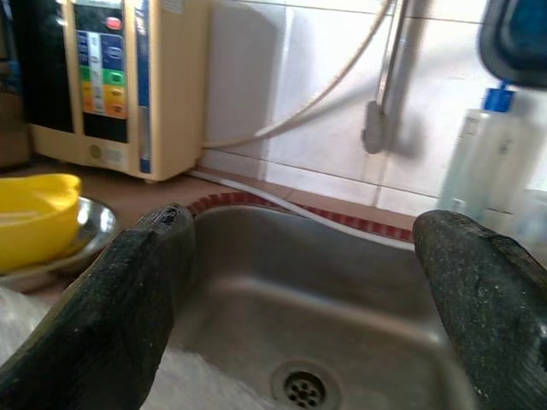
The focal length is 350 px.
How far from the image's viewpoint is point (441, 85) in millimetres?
470

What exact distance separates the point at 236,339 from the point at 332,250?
18.2cm

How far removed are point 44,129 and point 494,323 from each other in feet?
1.856

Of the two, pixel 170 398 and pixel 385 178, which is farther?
pixel 385 178

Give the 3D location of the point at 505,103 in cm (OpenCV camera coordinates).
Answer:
(28.3, -11.6, 41.1)

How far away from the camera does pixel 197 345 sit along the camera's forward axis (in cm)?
44.6

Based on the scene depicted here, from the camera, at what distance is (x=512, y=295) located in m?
0.063

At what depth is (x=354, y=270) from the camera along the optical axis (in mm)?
486

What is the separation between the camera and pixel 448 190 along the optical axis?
0.460m

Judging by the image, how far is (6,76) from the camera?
447 mm

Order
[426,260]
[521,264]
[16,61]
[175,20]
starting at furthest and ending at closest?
[16,61] → [175,20] → [426,260] → [521,264]

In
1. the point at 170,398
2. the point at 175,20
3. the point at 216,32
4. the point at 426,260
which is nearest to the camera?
the point at 426,260

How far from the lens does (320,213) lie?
0.499 meters

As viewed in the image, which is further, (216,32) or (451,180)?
(216,32)

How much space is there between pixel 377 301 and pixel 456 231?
44.5cm

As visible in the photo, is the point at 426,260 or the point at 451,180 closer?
the point at 426,260

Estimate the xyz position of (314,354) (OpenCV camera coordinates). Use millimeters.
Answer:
(57, 209, 457)

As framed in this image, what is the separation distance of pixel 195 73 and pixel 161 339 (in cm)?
47.4

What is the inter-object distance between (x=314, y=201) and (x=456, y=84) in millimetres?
256

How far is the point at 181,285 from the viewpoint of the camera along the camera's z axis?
8.7cm

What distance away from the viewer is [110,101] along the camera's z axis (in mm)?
438

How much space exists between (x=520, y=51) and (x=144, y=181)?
0.515 meters

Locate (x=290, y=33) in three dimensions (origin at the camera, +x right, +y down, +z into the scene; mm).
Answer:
(26, -248, 510)
